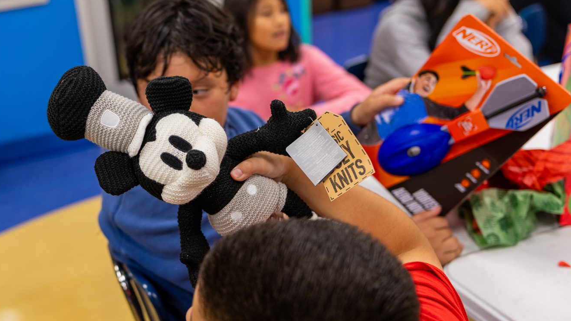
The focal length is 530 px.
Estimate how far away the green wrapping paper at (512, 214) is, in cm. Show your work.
Opposite edges: (459, 213), (564, 202)
Actual size ~ 17.0 cm
Size in the image = sqrt((564 - 459)**2 + (213 - 202)**2) = 106 px
Distance = focal length * actual size / size in the image = 530 * 17.0 / 106 = 85.0 cm
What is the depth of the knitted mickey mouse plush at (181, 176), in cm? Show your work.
Opposite edges: (47, 117), (315, 117)
Actual size ~ 26.0 cm
Size in the image = 315 - 47 = 268 px
Distance = focal length * actual size / size in the image = 530 * 26.0 / 268 = 51.4 cm
